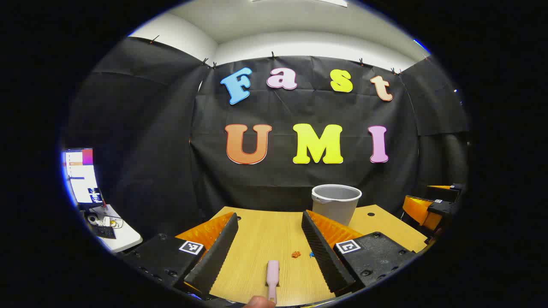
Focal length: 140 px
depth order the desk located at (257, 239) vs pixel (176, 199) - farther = Pixel (176, 199)
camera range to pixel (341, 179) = 74.7cm
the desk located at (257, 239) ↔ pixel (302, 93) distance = 93.5cm
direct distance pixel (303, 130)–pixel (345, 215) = 56.3cm
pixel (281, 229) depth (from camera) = 54.0cm
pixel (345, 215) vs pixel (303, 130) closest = Pixel (345, 215)
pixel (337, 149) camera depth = 75.5cm
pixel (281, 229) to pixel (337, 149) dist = 58.8cm
